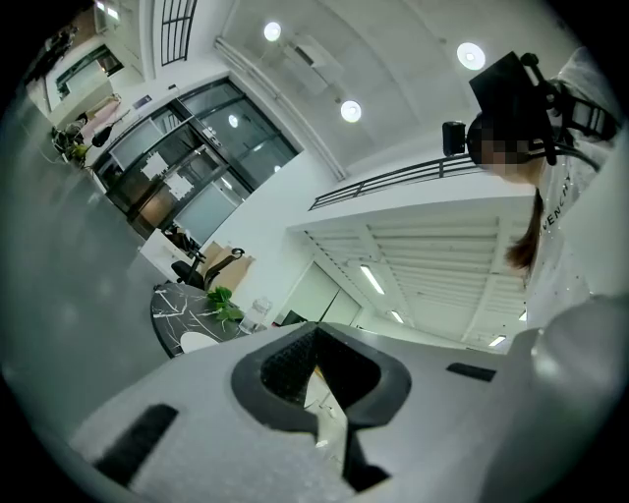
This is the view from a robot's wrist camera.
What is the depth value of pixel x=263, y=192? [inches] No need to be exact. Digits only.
132
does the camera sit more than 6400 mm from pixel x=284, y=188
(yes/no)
No
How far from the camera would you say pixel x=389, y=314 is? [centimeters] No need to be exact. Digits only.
504
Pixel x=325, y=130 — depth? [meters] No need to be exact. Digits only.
3.56
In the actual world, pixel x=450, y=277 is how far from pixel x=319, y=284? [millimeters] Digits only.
3370
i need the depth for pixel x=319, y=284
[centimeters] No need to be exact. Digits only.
451
